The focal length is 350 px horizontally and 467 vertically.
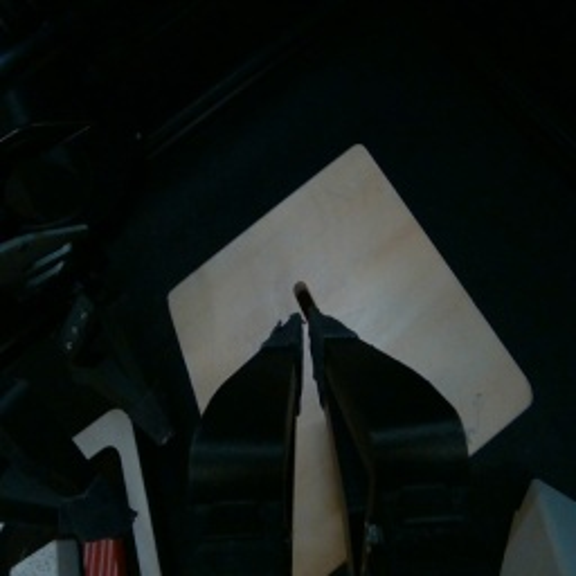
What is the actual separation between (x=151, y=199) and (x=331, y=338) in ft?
1.114

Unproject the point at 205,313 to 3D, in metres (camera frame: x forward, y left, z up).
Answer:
(0.210, 0.050, -0.012)

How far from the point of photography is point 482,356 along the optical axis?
166 millimetres

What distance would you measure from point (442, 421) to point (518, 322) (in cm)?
23.2

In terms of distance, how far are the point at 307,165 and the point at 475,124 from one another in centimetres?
16.4

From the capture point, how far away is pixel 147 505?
0.866 feet

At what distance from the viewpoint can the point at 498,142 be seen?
0.320 m

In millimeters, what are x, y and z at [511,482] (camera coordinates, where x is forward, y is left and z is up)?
(226, -143, -95)

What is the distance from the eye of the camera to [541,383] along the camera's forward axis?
24.1 centimetres

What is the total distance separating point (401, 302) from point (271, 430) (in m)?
0.127

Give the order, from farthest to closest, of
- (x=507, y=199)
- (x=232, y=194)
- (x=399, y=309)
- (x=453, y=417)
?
1. (x=232, y=194)
2. (x=507, y=199)
3. (x=399, y=309)
4. (x=453, y=417)

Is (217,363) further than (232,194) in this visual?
No

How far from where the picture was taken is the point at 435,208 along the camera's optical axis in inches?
12.29

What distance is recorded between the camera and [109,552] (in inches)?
9.78

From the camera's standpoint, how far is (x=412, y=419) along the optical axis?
2.92 inches

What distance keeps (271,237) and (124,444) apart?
7.21 inches

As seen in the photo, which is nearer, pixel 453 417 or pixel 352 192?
pixel 453 417

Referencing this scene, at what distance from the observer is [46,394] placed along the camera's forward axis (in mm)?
340

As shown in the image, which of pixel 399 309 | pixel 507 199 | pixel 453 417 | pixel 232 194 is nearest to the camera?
pixel 453 417

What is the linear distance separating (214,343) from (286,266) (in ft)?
0.174

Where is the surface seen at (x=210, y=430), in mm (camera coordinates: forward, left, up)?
(74, 17, -23)

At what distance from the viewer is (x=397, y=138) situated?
0.349 m

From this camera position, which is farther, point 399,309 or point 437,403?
point 399,309
